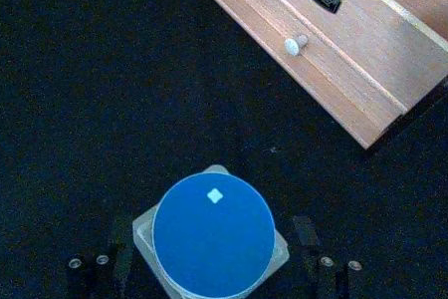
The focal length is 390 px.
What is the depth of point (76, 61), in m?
0.28
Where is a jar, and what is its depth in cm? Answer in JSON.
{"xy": [213, 235], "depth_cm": 16.9}
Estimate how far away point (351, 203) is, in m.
0.24
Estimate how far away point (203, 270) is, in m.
0.16
